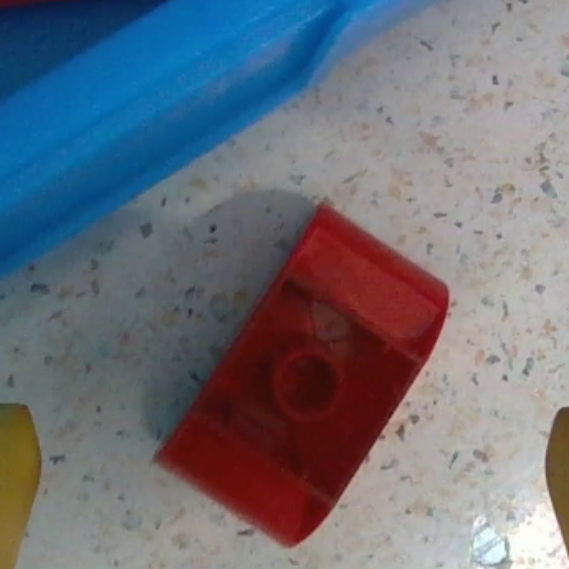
Question: Do you know how far the fingertips are from the loose red brick seen at [305, 371]?
[A] 3 cm
[B] 1 cm
Answer: A

